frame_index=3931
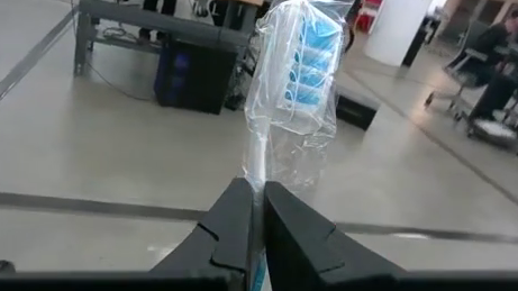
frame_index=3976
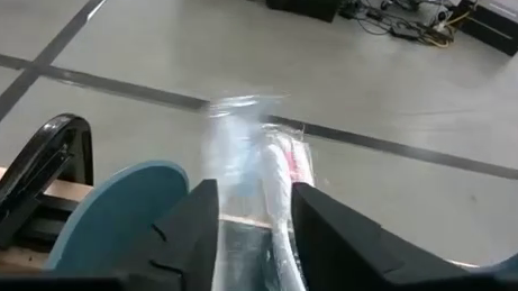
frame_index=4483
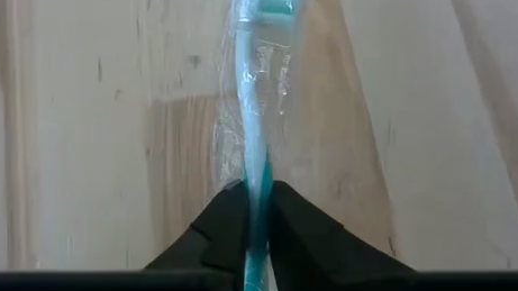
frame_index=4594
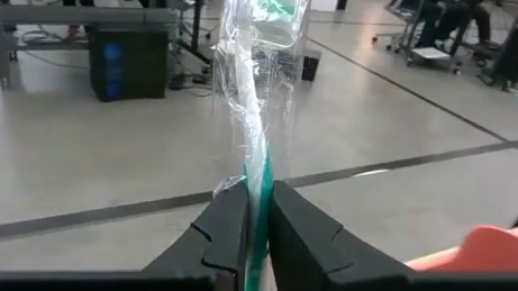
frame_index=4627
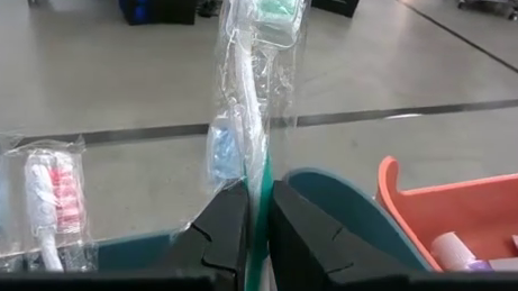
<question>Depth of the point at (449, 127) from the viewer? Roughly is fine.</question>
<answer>The camera is 6 ft from the point at (449, 127).</answer>
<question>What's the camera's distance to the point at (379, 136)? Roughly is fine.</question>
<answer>Approximately 6 ft.</answer>
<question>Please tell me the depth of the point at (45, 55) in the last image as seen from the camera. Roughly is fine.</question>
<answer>Maybe 6 ft.</answer>
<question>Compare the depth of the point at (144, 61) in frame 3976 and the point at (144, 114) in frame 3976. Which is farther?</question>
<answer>The point at (144, 61) in frame 3976 is the farther one.</answer>
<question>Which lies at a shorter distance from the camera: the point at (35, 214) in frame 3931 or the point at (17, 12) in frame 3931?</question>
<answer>The closer one is the point at (35, 214) in frame 3931.</answer>
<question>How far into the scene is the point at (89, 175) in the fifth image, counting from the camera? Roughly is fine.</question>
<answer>4 ft.</answer>
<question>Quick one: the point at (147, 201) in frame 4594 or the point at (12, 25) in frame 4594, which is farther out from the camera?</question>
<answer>The point at (12, 25) in frame 4594 is further away.</answer>
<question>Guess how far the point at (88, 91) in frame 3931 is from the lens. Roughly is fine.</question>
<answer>Close to 7 ft.</answer>
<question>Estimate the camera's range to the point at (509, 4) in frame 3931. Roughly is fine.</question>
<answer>Looks like 17 ft.</answer>
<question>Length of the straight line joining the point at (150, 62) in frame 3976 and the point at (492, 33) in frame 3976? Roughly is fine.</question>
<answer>Looks like 8 ft.</answer>
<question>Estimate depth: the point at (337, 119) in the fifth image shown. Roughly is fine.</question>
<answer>Roughly 6 ft from the viewpoint.</answer>
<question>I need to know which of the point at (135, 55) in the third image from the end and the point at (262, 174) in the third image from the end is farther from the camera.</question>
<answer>My answer is the point at (135, 55) in the third image from the end.</answer>
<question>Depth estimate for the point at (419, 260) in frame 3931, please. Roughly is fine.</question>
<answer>Depth: 6 ft.</answer>
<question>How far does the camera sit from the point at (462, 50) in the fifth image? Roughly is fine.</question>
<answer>Somewhere near 9 ft.</answer>
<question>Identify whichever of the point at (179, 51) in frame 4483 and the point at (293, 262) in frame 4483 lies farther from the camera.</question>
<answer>Probably the point at (179, 51) in frame 4483.</answer>
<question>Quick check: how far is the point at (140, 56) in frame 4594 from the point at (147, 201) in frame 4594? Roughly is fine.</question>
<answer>I get 4 ft.</answer>
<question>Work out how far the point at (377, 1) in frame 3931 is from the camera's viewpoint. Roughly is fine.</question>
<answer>Around 19 ft.</answer>
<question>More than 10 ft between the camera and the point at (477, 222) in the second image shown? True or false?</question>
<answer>false</answer>
